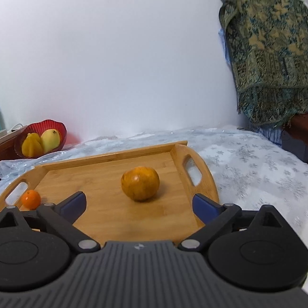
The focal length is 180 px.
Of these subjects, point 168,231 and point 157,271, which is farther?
point 168,231

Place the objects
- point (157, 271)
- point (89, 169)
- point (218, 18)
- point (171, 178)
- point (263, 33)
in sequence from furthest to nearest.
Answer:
point (218, 18) > point (263, 33) > point (89, 169) > point (171, 178) > point (157, 271)

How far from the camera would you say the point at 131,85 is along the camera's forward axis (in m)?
0.648

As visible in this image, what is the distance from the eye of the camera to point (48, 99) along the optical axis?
0.645 meters

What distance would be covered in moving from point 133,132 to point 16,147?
18.73 inches

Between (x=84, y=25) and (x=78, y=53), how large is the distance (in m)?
0.128

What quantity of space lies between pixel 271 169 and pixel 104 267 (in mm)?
335

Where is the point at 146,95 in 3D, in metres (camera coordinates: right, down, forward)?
(-0.026, -0.226, 0.665)

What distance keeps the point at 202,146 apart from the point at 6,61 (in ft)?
3.115

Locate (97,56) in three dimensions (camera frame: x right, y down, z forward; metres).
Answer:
(-0.217, -0.386, 0.594)

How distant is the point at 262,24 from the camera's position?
17.78 inches

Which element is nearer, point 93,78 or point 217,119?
point 93,78

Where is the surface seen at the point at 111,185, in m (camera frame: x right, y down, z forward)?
(-0.072, 0.054, 0.296)

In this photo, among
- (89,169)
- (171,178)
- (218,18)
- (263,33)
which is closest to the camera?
(171,178)

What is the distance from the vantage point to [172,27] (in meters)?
0.560

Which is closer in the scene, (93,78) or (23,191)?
(23,191)

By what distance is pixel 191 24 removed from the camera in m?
0.553

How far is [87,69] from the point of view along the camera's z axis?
61.1cm

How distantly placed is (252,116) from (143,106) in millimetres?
411

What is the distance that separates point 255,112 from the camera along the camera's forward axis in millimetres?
521

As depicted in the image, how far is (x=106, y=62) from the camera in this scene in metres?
0.607

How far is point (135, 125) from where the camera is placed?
2.327 ft

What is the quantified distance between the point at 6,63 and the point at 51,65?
0.955 feet
